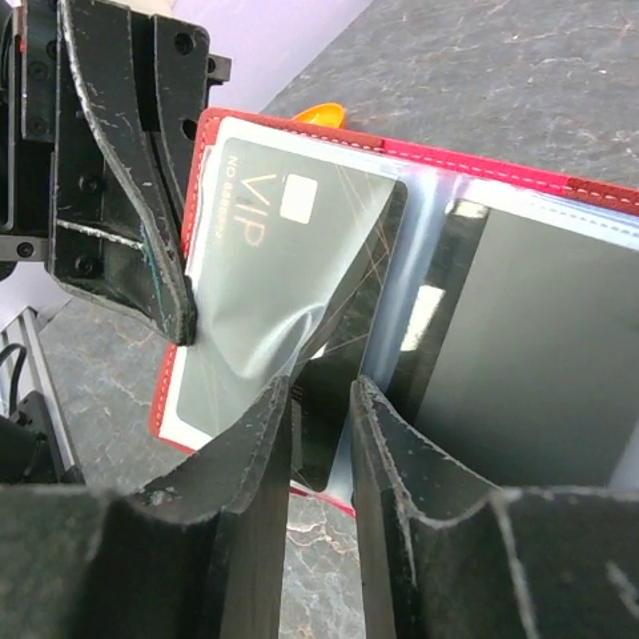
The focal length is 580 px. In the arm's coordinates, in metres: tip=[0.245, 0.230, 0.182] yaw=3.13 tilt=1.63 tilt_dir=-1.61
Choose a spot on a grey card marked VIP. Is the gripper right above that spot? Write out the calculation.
Grey card marked VIP: pixel (264, 266)
Where the gripper would land: (319, 385)
Offset right in the image ≈ -0.003 m
Offset up in the image ≈ 0.025 m
Image right, in the arm's axes = (cos(yaw), sin(yaw)) = (cos(3.13), sin(3.13)) = (-1.000, 0.012)
Image up, in the arm's axes = (-sin(yaw), cos(yaw)) = (-0.012, -1.000)
Move = offset right × image right + offset up × image up = -0.003 × (-1.000, 0.012) + 0.025 × (-0.012, -1.000) = (0.003, -0.025) m
Target = tip + move = (0.245, 0.230) + (0.003, -0.025) = (0.248, 0.205) m
Distance to move = √(0.003² + (-0.025)²) = 0.025 m
Lined up (within 0.02 m)? 0.025 ≥ 0.02, so no
